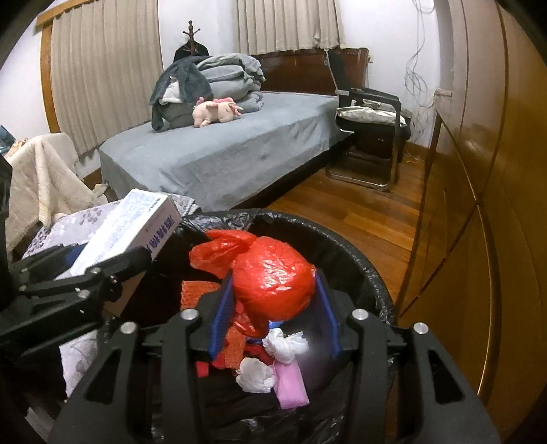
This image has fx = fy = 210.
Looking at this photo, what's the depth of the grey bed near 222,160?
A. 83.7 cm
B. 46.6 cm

A

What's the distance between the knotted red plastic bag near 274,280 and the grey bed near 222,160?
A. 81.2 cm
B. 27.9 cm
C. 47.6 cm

A

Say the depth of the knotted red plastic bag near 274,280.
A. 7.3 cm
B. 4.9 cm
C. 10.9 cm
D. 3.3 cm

C

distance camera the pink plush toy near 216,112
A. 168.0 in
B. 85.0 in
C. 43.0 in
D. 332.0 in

C

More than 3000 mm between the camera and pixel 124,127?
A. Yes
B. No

B

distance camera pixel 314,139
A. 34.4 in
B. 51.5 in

B

